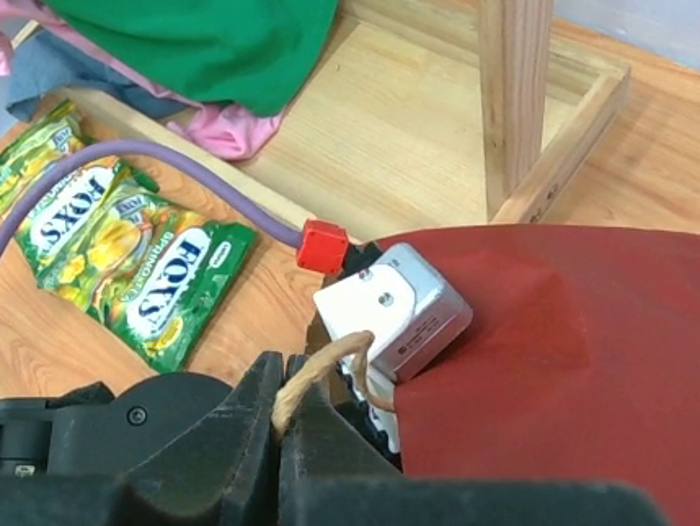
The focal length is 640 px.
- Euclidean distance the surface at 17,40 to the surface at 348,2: 36.2 cm
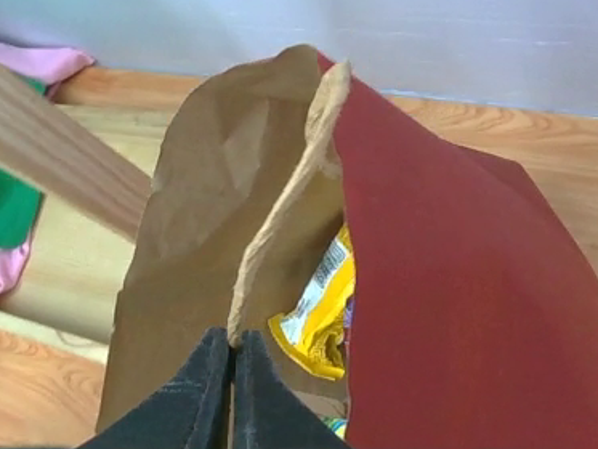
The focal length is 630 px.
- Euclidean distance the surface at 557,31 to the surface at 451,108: 12.8 cm
